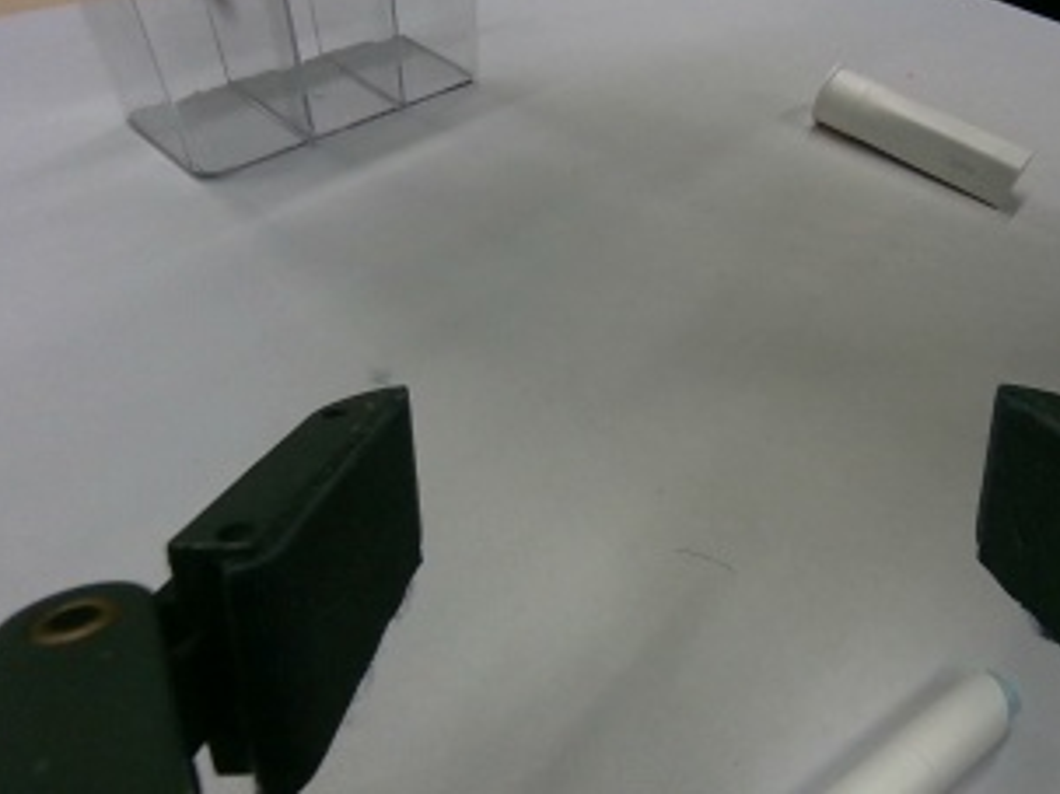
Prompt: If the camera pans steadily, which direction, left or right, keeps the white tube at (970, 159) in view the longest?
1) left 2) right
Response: 2) right

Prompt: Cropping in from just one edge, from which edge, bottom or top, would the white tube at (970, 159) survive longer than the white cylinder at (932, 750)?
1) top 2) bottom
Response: 2) bottom

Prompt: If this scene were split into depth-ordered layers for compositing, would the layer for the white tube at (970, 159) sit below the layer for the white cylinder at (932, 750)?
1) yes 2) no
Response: 1) yes

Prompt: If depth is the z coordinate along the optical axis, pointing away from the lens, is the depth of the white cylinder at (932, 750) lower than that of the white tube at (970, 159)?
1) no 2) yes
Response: 2) yes

